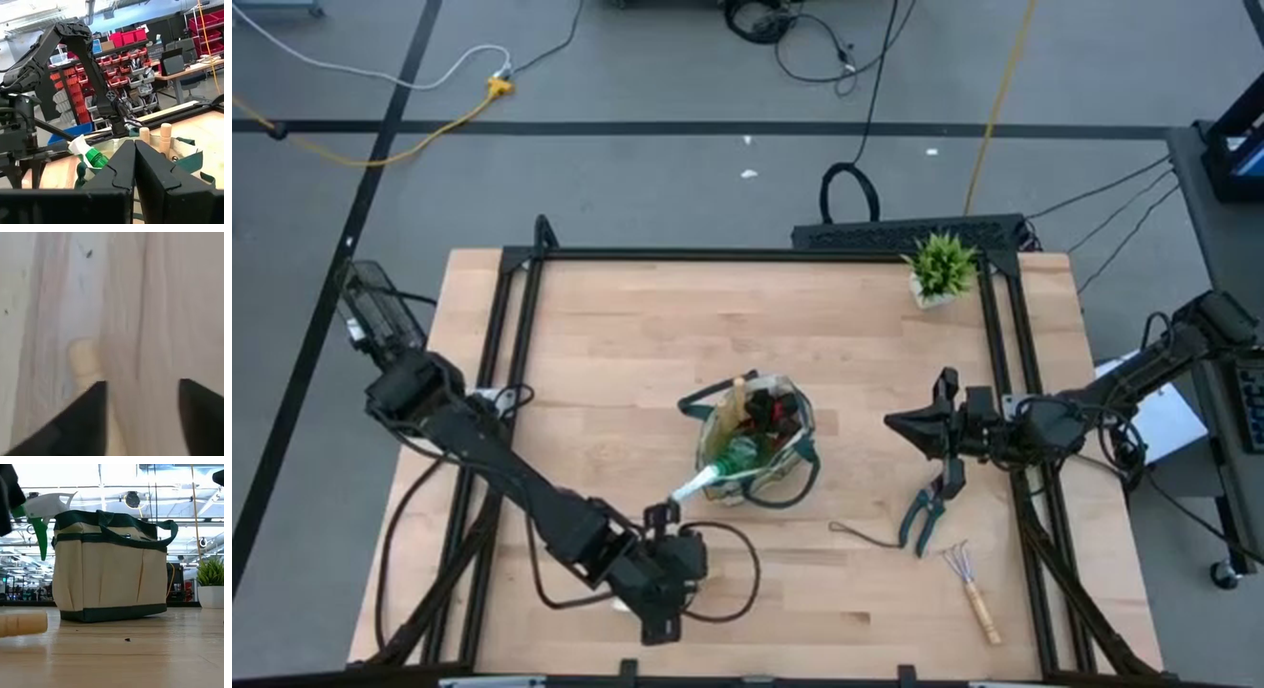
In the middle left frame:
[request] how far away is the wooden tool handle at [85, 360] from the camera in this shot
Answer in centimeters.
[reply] 18.7
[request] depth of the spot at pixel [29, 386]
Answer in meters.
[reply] 0.181
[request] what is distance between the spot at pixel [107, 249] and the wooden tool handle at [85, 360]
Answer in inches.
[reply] 2.9
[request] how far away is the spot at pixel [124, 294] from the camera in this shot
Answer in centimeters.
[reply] 19.8
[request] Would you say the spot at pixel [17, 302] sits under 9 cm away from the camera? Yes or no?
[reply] no
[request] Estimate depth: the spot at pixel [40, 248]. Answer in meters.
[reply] 0.196
